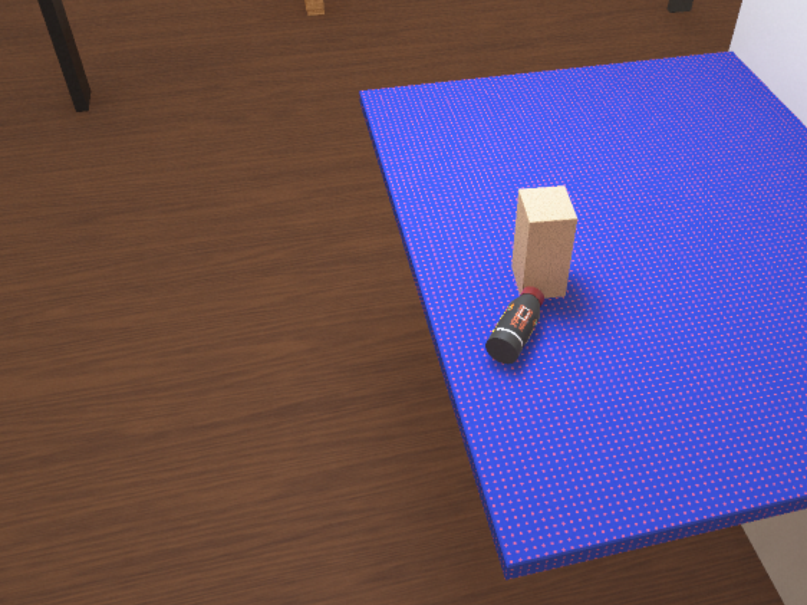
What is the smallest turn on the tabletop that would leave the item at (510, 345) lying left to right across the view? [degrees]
62 degrees
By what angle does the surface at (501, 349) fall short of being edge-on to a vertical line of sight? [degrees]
0 degrees
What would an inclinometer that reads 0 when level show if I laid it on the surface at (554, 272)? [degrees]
90 degrees
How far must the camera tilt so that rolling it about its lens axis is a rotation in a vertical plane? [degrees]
45 degrees
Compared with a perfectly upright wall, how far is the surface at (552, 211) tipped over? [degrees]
90 degrees
